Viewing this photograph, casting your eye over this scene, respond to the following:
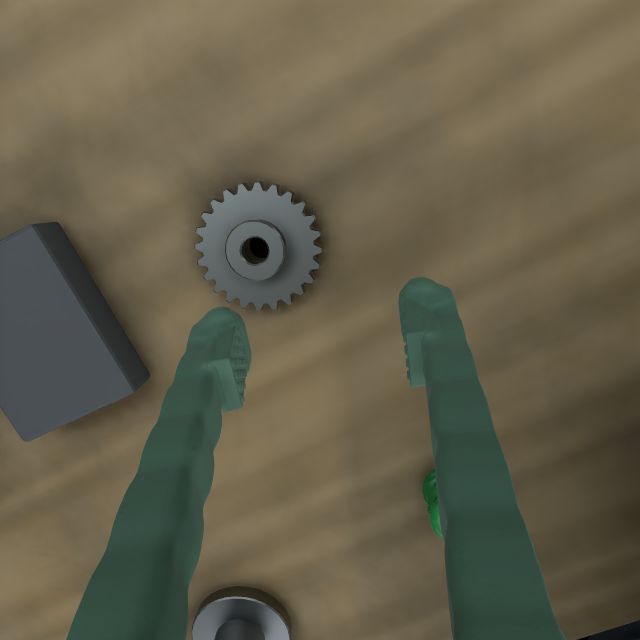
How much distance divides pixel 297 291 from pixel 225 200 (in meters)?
0.070

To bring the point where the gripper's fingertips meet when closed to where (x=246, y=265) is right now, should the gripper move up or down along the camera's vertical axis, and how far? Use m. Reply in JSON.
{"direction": "up", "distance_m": 0.035}

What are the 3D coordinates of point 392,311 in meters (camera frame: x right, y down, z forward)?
(0.048, -0.006, 0.313)

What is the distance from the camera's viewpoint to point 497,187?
0.290m

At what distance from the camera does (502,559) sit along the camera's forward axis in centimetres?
6.4

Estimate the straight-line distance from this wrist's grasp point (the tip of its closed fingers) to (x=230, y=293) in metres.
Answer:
0.139

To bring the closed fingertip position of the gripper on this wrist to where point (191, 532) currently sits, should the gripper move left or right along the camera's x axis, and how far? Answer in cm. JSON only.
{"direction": "left", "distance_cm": 2.5}

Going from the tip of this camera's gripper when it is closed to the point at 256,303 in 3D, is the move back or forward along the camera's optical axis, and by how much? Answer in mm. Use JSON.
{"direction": "forward", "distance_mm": 126}

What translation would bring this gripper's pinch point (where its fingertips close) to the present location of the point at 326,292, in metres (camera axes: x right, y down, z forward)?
(0.003, -0.020, 0.138)

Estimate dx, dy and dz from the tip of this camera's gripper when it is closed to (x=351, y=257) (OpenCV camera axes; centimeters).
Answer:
(1.9, -4.3, 13.2)

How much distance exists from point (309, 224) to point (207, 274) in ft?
0.234

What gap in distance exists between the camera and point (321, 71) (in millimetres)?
278

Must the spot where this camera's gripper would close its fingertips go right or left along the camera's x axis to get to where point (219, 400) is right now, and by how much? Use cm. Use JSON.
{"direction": "left", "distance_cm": 3.1}

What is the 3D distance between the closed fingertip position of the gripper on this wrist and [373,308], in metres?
0.144

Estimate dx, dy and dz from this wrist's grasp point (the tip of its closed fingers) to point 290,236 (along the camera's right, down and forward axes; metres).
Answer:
(-0.019, -0.053, 0.114)

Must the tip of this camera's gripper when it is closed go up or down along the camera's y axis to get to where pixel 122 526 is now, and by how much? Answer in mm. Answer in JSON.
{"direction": "down", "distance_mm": 34}

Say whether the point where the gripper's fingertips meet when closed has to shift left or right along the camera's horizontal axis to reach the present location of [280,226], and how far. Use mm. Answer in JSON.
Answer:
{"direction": "left", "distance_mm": 25}

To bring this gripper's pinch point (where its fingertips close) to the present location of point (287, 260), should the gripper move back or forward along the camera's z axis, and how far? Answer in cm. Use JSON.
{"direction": "forward", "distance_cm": 11.8}

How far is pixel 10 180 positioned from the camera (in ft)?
0.991

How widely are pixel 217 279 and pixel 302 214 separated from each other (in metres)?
0.067
